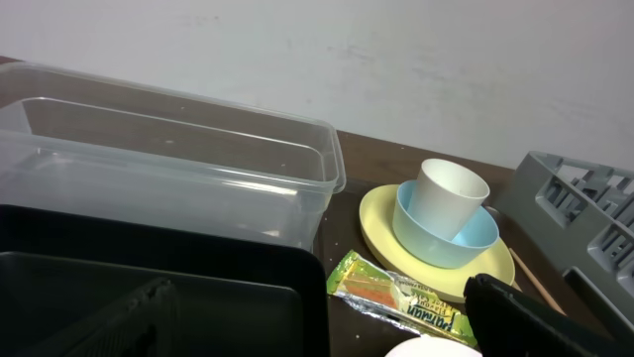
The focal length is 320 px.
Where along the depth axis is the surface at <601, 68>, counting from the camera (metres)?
0.567 m.
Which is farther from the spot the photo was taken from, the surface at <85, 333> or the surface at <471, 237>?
The surface at <471, 237>.
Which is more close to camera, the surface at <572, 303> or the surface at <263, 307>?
The surface at <263, 307>.
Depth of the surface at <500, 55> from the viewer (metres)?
0.551 m.
